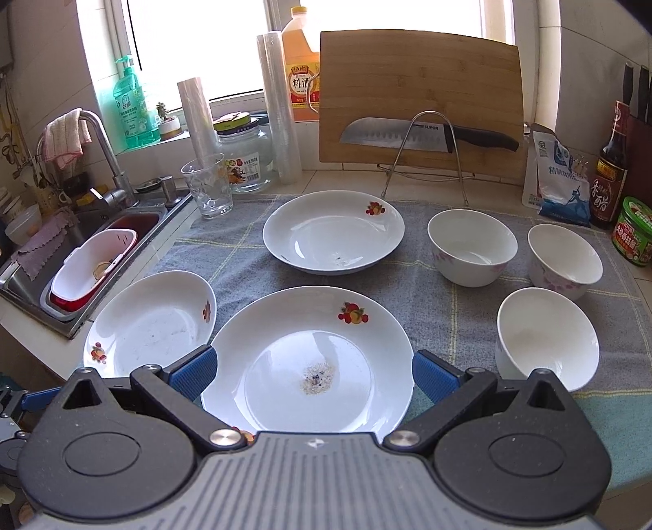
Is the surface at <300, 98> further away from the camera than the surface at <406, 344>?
Yes
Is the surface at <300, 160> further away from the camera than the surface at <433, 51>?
Yes
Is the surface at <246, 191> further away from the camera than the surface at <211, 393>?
Yes
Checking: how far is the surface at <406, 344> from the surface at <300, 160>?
43.0 cm
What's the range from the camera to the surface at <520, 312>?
23.4 cm
